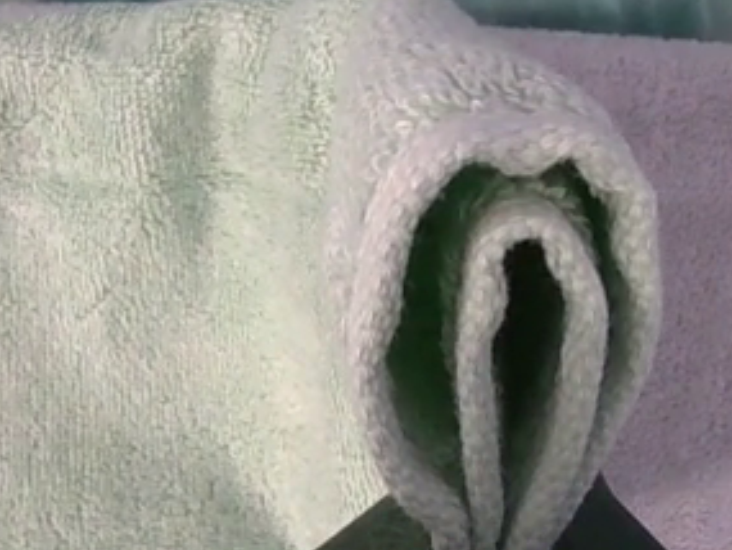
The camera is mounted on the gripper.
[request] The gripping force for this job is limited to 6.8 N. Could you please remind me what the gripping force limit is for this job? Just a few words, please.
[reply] 6.8 N
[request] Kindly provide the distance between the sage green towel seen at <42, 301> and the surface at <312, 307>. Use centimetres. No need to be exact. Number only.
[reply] 6
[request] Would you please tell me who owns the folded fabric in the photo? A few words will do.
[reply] Sorry, the photo can't show that.
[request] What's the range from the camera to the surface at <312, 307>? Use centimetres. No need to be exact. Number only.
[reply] 17
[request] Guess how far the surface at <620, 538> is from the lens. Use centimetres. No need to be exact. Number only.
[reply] 9
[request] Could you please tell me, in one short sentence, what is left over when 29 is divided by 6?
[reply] The remainder is 5.
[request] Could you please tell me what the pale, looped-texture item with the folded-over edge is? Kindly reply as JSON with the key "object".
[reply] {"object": "towel"}
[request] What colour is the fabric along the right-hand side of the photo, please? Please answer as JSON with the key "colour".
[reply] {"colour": "purple"}
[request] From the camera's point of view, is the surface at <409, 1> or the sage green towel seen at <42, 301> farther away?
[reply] sage green towel seen at <42, 301>
